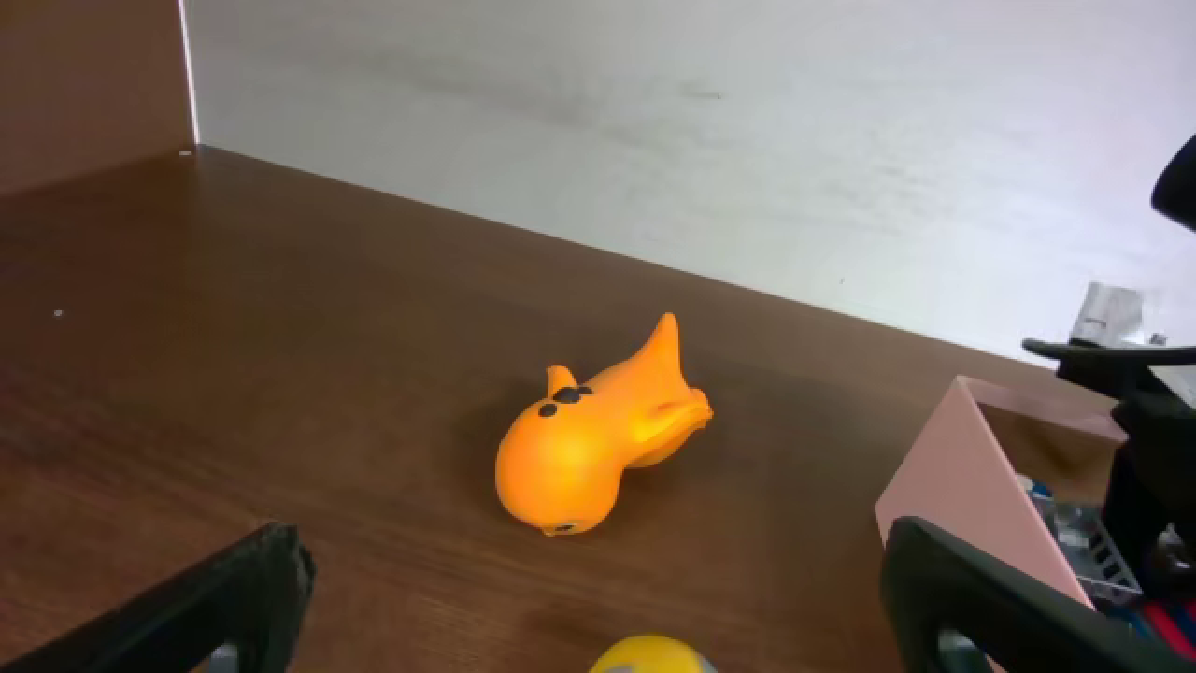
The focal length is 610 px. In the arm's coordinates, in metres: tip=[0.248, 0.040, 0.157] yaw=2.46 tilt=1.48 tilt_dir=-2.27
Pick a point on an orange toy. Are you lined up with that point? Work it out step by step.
Orange toy: at (608, 427)
Where the gripper would land if lowered vertically: below the image
Error right in the image: about 0.027 m
Error up in the image: about 0.169 m
Image right, in the arm's axes = (cos(yaw), sin(yaw)) = (cos(2.46), sin(2.46)) = (-0.777, 0.630)
Image up, in the arm's axes = (-sin(yaw), cos(yaw)) = (-0.630, -0.777)
Move = error right * image right + error up * image up = 0.027 * (-0.777, 0.630) + 0.169 * (-0.630, -0.777) = (-0.127, -0.114) m
Target = tip + move = (0.248, 0.040) + (-0.127, -0.114) = (0.121, -0.074) m
Length of the move = sqrt((-0.127)^2 + (-0.114)^2) = 0.171 m
Lined up (within 0.02 m)? 0.171 >= 0.02, so no
